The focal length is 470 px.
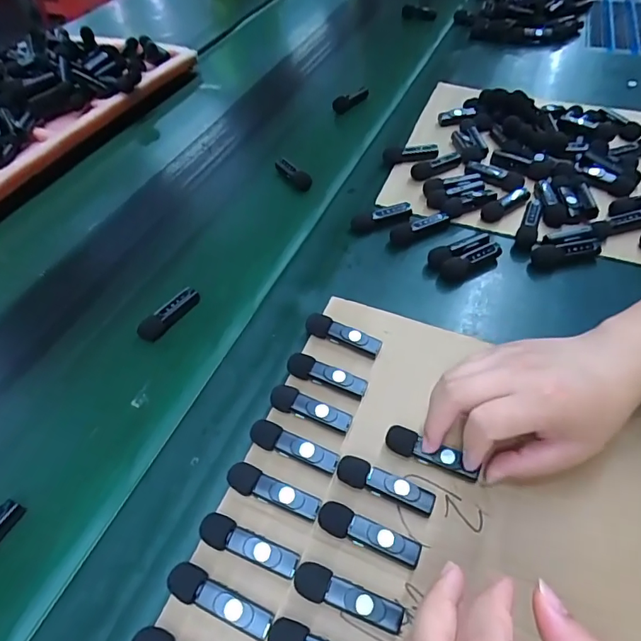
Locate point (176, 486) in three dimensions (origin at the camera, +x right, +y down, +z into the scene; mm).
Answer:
(-101, 117, 326)

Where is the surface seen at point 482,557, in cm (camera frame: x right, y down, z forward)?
(10.1, 14.8, 29.1)

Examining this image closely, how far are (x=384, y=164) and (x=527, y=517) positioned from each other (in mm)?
408

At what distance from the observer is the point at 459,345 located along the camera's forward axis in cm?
39.0

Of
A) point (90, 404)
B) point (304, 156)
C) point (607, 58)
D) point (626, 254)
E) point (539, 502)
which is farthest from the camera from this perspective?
point (607, 58)

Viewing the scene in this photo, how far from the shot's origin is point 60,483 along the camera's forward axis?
345 mm

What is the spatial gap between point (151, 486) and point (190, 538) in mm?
53

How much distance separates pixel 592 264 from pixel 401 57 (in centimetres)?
64.7

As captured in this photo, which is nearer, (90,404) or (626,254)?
(90,404)

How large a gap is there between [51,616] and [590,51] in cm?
92.3

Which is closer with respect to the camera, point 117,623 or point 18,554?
point 117,623

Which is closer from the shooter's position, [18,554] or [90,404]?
[18,554]

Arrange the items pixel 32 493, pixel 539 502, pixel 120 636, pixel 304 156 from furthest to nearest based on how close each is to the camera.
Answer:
pixel 304 156, pixel 32 493, pixel 539 502, pixel 120 636

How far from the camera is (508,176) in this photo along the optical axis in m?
0.514

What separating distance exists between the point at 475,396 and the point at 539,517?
0.095 meters

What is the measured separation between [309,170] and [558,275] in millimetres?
297

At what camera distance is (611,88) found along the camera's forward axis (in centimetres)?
64.7

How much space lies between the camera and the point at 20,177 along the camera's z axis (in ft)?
1.861

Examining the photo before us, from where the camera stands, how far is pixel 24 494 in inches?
13.50

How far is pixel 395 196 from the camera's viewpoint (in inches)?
19.82

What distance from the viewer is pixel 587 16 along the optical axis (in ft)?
2.473

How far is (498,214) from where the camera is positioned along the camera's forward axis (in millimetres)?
489

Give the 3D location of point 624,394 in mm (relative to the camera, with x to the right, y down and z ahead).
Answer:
(189, 46, 291)
